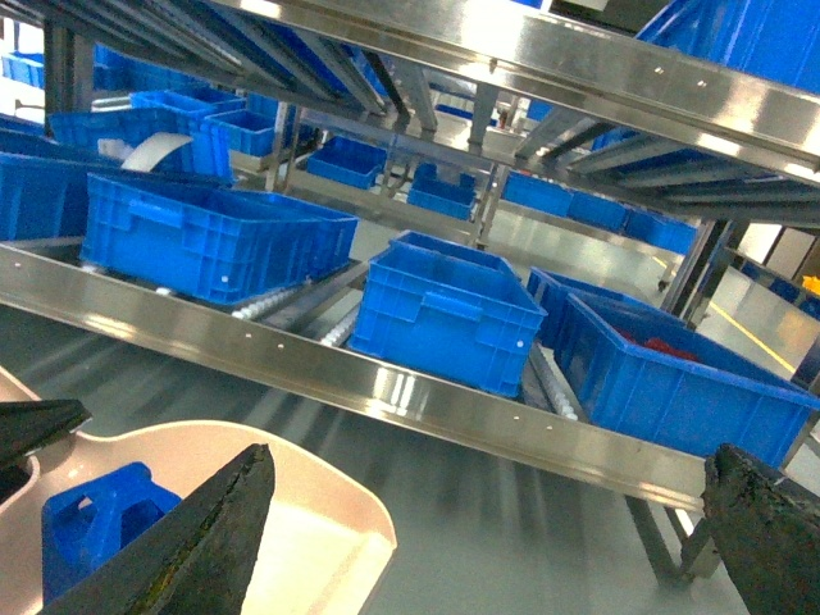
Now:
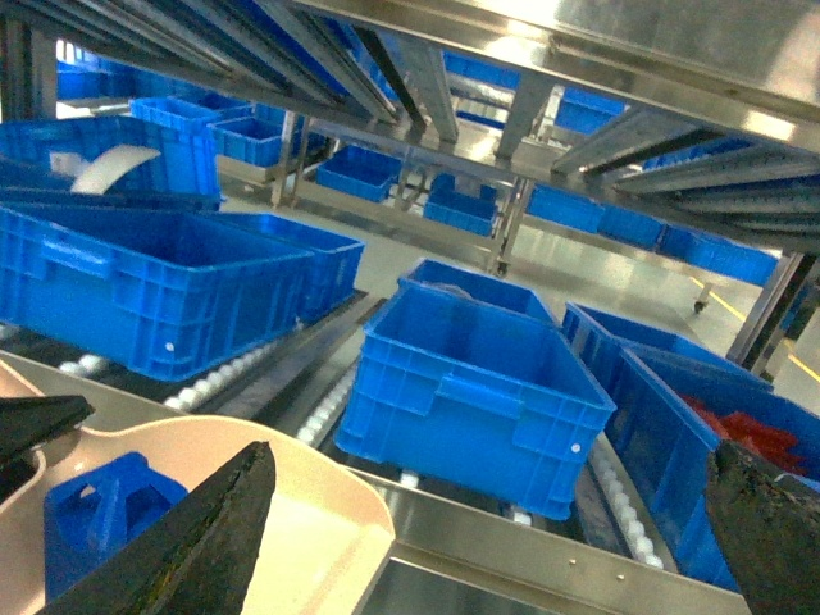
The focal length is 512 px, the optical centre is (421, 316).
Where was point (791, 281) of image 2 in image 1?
[706, 244]
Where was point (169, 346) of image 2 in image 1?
[224, 278]
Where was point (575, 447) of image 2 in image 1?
[520, 343]
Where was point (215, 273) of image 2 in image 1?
[257, 225]
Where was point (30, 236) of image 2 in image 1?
[119, 198]
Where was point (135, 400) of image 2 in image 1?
[206, 311]
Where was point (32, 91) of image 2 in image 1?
[73, 88]
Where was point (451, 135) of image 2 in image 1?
[432, 125]
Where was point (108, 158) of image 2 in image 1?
[150, 143]
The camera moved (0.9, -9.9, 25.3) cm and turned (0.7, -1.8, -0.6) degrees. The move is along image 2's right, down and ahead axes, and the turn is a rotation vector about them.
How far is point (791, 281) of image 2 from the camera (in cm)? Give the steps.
Match in image 1: (706, 244)
Lens distortion: small
Corrected for the turn = (706, 244) rotated by (-0.7, 1.8, 0.6) degrees = (728, 252)
Disparity in x = 728 - 791 = -63 px
Pixels from centre = 728 - 421 = 307 px
Depth = (focal length · move right - pixels from centre · move ahead) / disparity = (512 · 0.9 - 307 · 25.3) / (-63) = (460.8 - 7767.1) / (-63) = -7306.3 / (-63) = 116.0 cm
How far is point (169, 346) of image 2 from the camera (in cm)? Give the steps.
Match in image 1: (224, 278)
Lens distortion: small
Corrected for the turn = (224, 278) rotated by (-0.7, 1.8, 0.6) degrees = (243, 283)
Disparity in x = 243 - 169 = 74 px
Pixels from centre = 243 - 421 = -178 px
Depth = (focal length · move right - pixels from centre · move ahead) / disparity = (512 · 0.9 - (-178) · 25.3) / 74 = (460.8 - (-4503.4)) / 74 = 4964.2 / 74 = 67.1 cm
